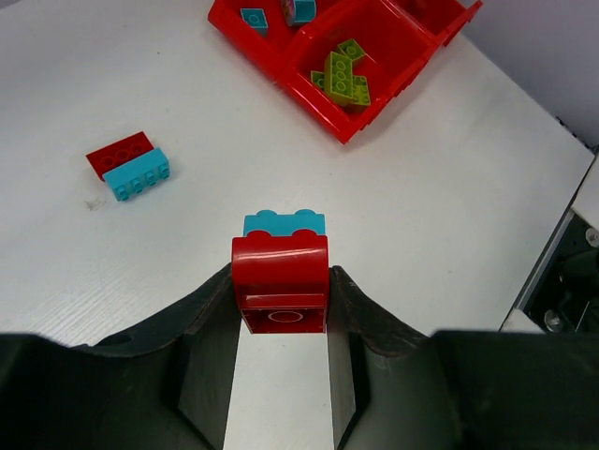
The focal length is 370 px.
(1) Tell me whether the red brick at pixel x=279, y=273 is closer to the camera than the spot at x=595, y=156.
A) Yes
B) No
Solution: A
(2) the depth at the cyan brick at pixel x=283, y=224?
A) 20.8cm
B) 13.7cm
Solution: B
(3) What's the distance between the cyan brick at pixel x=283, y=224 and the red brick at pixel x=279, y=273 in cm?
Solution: 2.3cm
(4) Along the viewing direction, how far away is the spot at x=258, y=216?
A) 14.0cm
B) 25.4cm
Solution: A
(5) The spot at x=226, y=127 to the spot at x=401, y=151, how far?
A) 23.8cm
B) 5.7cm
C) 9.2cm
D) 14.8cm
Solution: A
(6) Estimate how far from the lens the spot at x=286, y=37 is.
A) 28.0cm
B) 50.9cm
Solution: B
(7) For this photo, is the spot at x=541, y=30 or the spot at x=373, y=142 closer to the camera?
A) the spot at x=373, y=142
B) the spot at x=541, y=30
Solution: A
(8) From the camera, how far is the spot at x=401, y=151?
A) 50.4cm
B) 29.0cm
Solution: A
